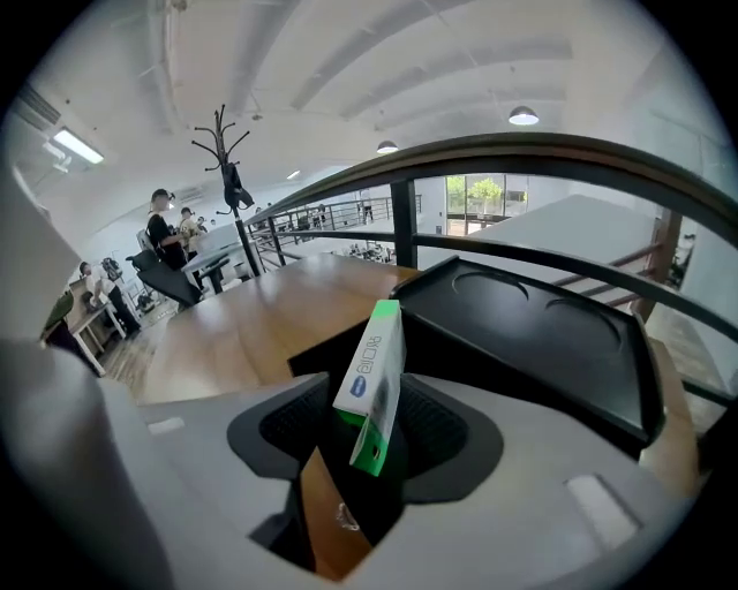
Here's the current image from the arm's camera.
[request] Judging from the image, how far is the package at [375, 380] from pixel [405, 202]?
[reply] Approximately 46.9 centimeters.
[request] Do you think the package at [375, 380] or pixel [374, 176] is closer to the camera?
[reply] The package at [375, 380] is closer to the camera.
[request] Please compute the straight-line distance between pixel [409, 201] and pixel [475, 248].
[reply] Roughly 21.2 centimeters.
